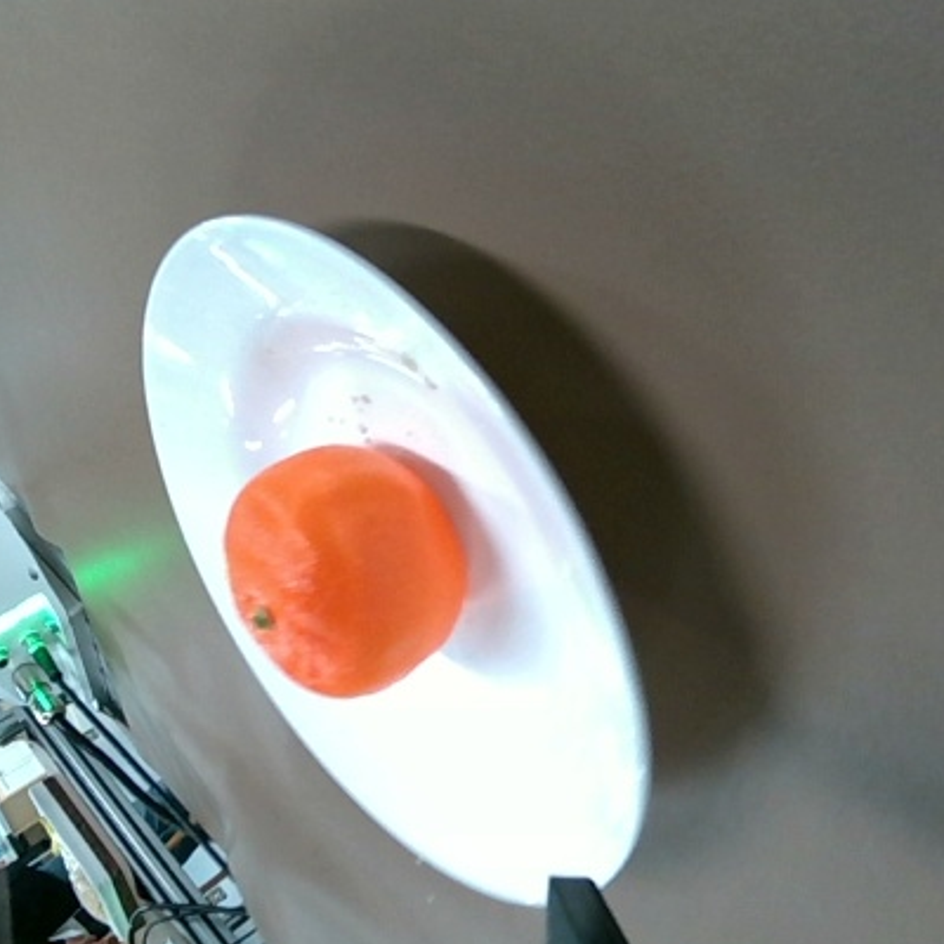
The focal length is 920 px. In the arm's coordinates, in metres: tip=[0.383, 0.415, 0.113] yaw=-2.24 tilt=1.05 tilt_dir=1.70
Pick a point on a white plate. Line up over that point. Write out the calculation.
White plate: at (529, 772)
Where the gripper would land: (596, 652)
Offset right in the picture ≈ -0.010 m
Offset up in the picture ≈ -0.066 m
Picture right, in the arm's axes = (cos(yaw), sin(yaw)) = (cos(-2.24), sin(-2.24)) = (-0.620, -0.784)
Picture up, in the arm's axes = (-sin(yaw), cos(yaw)) = (0.784, -0.620)
Move = offset right · picture right + offset up · picture up = -0.010 · (-0.620, -0.784) + (-0.066) · (0.784, -0.620) = (-0.046, 0.049) m
New position = tip + move = (0.383, 0.415) + (-0.046, 0.049) = (0.337, 0.464) m
Distance to move = √((-0.046)² + 0.049²) = 0.067 m
Lined up already (within 0.02 m)? 0.067 ≥ 0.02, so no
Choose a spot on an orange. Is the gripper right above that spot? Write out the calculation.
Orange: at (345, 572)
Where the gripper would land: (596, 652)
Offset right in the picture ≈ -0.064 m
Offset up in the picture ≈ -0.012 m (as if seen from straight overhead; perspective puts the point's pixel above the landing spot)
Picture right, in the arm's axes = (cos(yaw), sin(yaw)) = (cos(-2.24), sin(-2.24)) = (-0.620, -0.784)
Picture up, in the arm's axes = (-sin(yaw), cos(yaw)) = (0.784, -0.620)
Move = offset right · picture right + offset up · picture up = -0.064 · (-0.620, -0.784) + (-0.012) · (0.784, -0.620) = (0.030, 0.058) m
New position = tip + move = (0.383, 0.415) + (0.030, 0.058) = (0.413, 0.473) m
Distance to move = √(0.030² + 0.058²) = 0.065 m
Lined up (within 0.02 m)? 0.065 ≥ 0.02, so no
